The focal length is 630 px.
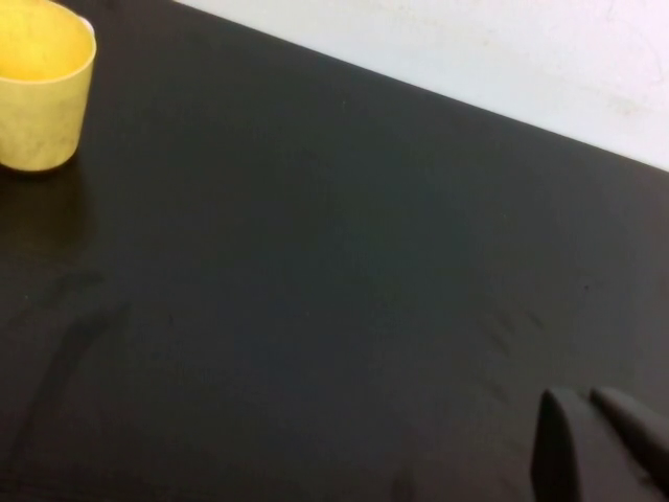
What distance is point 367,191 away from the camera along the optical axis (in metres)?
0.531

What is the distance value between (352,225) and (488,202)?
14.7 cm

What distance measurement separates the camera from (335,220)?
0.501 m

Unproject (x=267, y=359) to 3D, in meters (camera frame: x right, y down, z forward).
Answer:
(-0.039, 0.066, 0.414)

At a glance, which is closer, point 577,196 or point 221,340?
point 221,340

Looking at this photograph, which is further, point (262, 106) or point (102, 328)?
point (262, 106)

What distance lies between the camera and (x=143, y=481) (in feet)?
1.138

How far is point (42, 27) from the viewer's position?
436mm

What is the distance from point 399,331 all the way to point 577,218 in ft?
0.822

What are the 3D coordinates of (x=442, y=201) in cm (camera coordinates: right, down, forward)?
(10.3, -5.0, 55.6)

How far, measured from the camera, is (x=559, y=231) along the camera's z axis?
584mm

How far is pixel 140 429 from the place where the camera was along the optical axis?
0.362m

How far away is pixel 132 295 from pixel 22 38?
0.643 ft

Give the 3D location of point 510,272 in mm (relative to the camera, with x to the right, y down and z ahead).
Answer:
(155, 12, 534)

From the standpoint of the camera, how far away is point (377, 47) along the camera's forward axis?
62.9 cm

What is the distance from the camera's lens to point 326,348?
0.433m

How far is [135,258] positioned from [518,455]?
11.54 inches

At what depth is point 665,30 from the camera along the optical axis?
1.985ft

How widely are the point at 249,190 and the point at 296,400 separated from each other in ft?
0.560

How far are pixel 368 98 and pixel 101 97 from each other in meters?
0.242
